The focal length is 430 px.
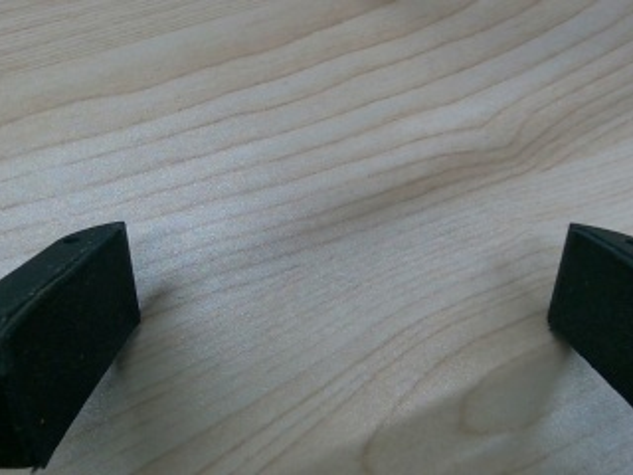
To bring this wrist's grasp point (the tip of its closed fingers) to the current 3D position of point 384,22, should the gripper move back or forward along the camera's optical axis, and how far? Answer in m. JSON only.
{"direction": "forward", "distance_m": 0.022}

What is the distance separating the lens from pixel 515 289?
99mm

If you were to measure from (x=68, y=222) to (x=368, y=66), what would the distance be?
0.09 m

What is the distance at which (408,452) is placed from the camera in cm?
8.4

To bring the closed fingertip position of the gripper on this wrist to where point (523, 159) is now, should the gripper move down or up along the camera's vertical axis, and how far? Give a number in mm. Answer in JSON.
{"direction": "up", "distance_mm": 23}

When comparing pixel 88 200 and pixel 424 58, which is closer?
pixel 88 200

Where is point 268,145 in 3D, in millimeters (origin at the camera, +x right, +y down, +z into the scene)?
(-13, -24, 114)

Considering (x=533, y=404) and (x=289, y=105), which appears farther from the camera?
(x=289, y=105)

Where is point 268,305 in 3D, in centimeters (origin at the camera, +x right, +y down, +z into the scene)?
(-1.1, 1.5, 9.6)

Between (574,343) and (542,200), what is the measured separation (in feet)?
0.12

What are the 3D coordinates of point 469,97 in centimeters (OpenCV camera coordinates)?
(4.3, -3.9, 12.2)

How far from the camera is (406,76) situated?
125 millimetres

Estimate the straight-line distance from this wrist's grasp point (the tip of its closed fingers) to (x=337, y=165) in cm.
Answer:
2.1

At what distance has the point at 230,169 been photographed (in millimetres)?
110

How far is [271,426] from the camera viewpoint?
0.09 metres

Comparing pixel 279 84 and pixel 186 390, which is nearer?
pixel 186 390

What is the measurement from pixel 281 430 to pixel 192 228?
5.0 centimetres

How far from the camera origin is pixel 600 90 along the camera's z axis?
0.12 meters

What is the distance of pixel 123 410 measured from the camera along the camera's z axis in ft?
0.28

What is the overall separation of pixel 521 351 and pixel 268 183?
0.230ft

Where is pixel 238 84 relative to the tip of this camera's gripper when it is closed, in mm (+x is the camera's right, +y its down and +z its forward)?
(-30, -46, 11)

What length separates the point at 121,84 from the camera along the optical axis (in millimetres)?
121

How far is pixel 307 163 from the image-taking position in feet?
0.37

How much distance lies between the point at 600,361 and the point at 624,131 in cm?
7.6
